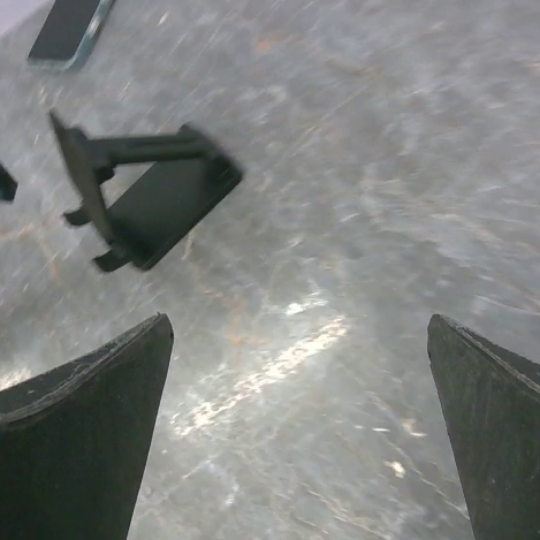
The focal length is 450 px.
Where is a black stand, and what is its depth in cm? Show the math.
Location: (194, 176)
Endpoints: (133, 265), (146, 137)
Size in pixels = √((146 − 133)² + (265 − 137)²) = 129 px
Physical size ≈ 10.0 cm
Depth = focal length × physical size ÷ size in pixels = 450 × 10.0 ÷ 129 = 34.9 cm
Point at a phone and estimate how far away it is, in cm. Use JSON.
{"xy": [81, 9], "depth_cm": 47.2}
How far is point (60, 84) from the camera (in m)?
0.46
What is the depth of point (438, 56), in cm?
33.9
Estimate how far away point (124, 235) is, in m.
0.36
